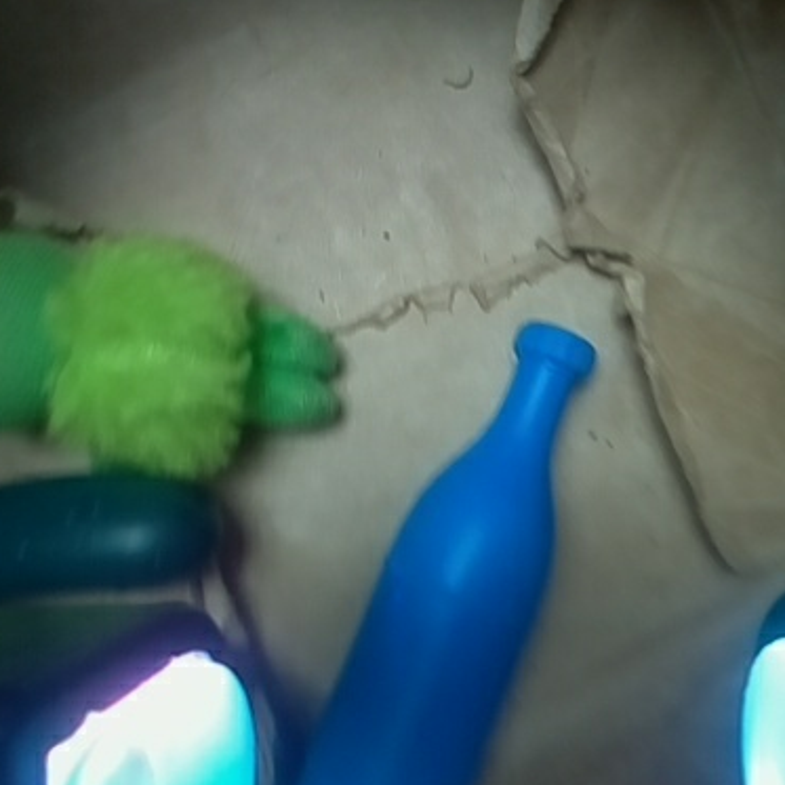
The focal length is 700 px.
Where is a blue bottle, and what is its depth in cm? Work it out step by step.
Position in the image: (392, 767)
Opposite edges: (381, 577), (529, 631)
Apparent size = sqrt((529 - 381)^2 + (631 - 577)^2) = 158 px
Physical size: about 3.0 cm
Depth = focal length * physical size / apparent size = 700 * 3.0 / 158 = 13.3 cm
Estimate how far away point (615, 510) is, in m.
0.155
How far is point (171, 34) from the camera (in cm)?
14.5
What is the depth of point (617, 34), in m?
0.148
